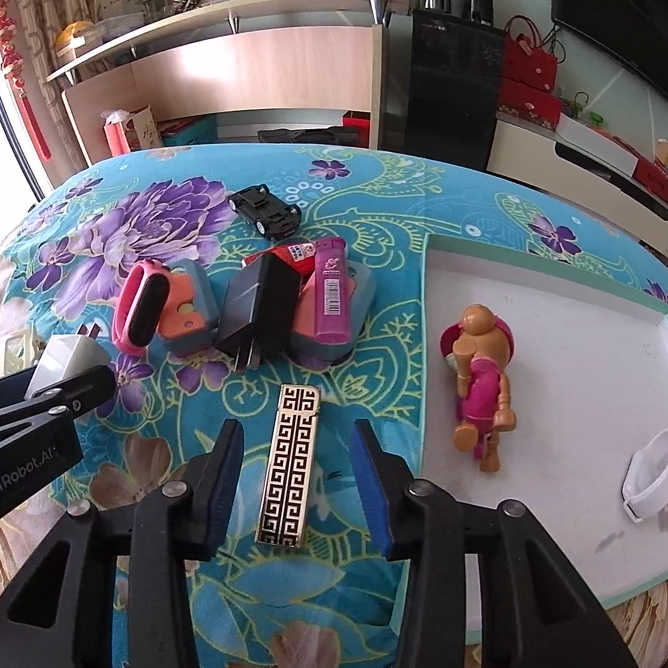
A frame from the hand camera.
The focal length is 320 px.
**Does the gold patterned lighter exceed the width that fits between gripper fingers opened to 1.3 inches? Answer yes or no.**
no

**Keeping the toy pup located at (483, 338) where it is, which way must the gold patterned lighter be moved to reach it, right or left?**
right

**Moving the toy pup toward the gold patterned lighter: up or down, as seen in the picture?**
down

